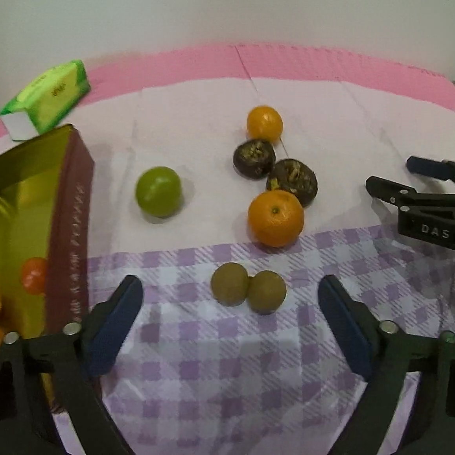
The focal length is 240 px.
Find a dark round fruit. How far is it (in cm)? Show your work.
Location: (290, 175)
Edge pixels: (271, 169), (317, 191)
Span in pixels = sqrt((317 - 271)^2 + (191 - 169)^2) = 51 px
Actual span: about 4.0 cm
Distance from the camera = focal length * actual span / span in pixels = 240 * 4.0 / 51 = 18.8 cm
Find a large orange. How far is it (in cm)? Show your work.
Location: (275, 214)
Edge pixels: (275, 190), (275, 247)
Span in pixels = 247 - 190 = 57 px
Actual span: about 3.8 cm
Distance from the camera = focal length * actual span / span in pixels = 240 * 3.8 / 57 = 16.0 cm
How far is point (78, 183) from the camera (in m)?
0.17
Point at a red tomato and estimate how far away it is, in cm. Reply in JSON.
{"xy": [34, 267], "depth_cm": 13.2}
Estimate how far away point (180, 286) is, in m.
0.16
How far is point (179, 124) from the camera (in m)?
0.25
